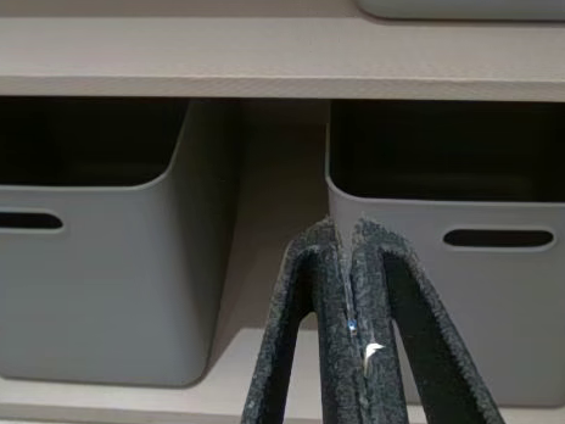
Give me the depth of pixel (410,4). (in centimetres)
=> 50 cm
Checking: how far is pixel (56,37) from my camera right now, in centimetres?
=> 53 cm
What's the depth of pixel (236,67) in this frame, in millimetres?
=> 496 mm
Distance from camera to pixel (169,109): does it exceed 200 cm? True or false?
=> false
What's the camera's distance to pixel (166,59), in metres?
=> 0.51 m
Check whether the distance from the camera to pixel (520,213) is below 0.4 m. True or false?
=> false
